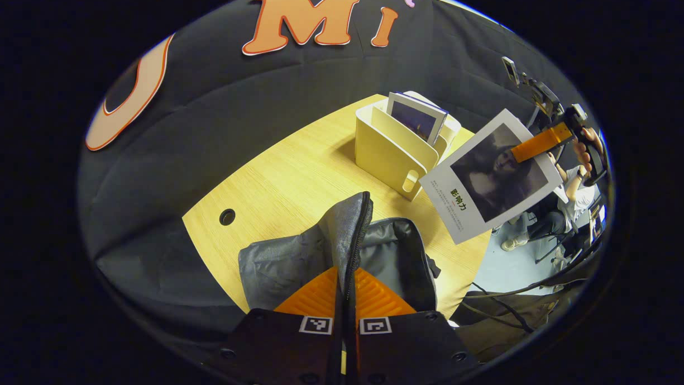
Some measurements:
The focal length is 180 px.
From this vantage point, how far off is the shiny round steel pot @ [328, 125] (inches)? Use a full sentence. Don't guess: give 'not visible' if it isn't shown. not visible
Does this frame include the black booth cloth? Answer yes or no. Yes.
Where in the image can you see a wooden table? Don't guess: give 'not visible' if it isn't shown. [287, 176]
So how far away from us is the spot at [352, 265] in this picture (inches)? Use a full sentence. From where the picture was taken, the spot at [352, 265] is about 4.7 in away.
Do you have the cream bookshelf in sight? Answer yes or no. Yes.
Between the spot at [278, 158] and the grey schoolbag, which is further from where the shot was taken? Use a full sentence. Don't guess: give 'not visible' if it isn't shown. From the camera's viewpoint, the farther of the grey schoolbag and the spot at [278, 158] is the spot at [278, 158].
The spot at [353, 125] to the spot at [247, 79], how far (inches)? Use a full sentence. Measured point to point, the spot at [353, 125] and the spot at [247, 79] are 19.3 in apart.
